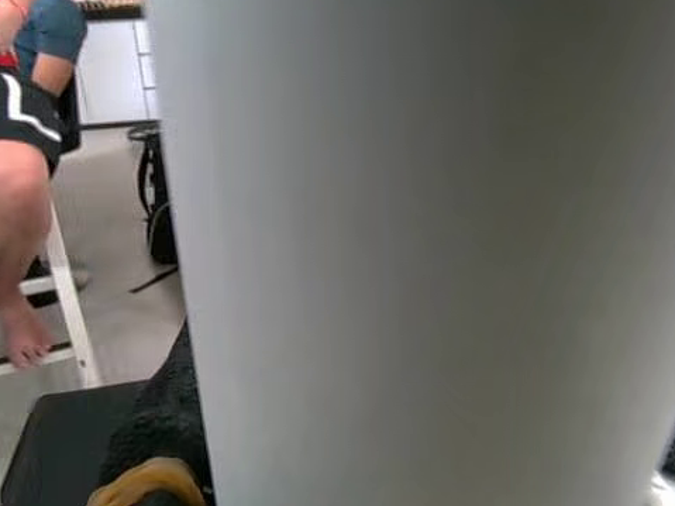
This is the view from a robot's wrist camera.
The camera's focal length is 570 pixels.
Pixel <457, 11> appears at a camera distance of 5.2 cm.
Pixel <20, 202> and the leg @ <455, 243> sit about 98.1 cm from each other.
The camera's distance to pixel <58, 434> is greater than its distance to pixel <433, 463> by 24.3 cm.
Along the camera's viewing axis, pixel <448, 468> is 6.6 cm out.
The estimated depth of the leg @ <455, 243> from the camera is 5.7 cm.
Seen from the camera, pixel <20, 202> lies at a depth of 88.6 cm.
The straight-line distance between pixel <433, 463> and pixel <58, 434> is 30.5 cm.
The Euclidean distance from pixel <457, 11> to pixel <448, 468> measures 4.9 cm.
